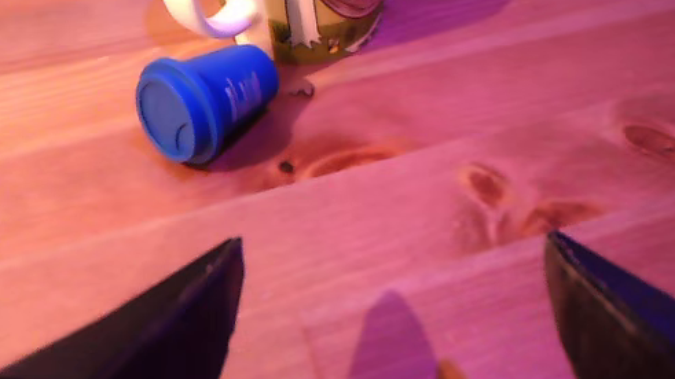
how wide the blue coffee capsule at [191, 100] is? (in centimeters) 3.3 centimeters
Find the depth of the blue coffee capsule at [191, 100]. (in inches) 7.7 inches
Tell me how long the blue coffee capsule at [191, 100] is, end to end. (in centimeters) 4.6 centimeters
